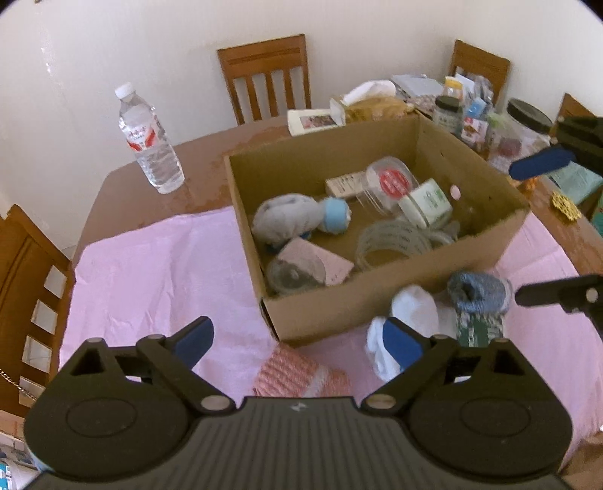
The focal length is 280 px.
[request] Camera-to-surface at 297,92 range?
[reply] 116.7 centimetres
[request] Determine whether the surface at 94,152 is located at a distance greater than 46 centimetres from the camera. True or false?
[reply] True
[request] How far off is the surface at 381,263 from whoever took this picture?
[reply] 32.1 centimetres
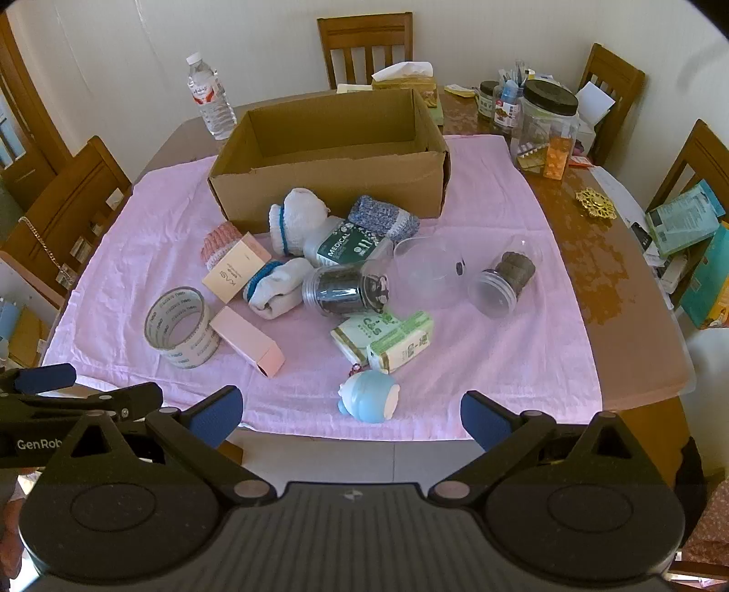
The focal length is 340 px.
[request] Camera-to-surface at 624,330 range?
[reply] 31.2 centimetres
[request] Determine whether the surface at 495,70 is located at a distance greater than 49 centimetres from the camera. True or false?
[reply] True
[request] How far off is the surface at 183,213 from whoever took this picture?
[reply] 50.9 centimetres
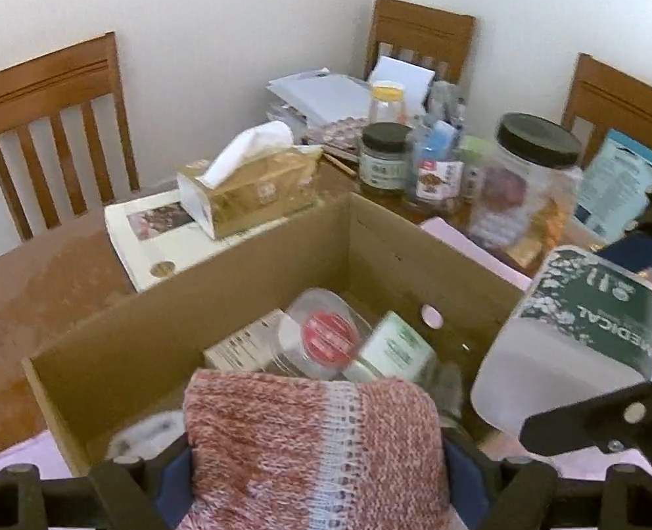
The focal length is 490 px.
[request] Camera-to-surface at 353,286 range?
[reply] 46.5 centimetres
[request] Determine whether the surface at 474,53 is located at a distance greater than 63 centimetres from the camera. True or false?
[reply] True
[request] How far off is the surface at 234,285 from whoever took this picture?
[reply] 36.9 centimetres
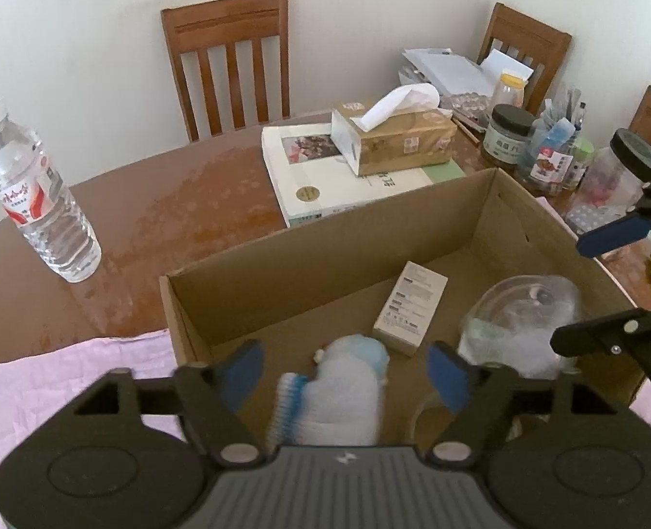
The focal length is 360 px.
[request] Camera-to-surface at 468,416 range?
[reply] 7.0 centimetres
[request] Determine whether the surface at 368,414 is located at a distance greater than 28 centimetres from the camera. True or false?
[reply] False
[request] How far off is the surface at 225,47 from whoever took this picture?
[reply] 93.7 centimetres
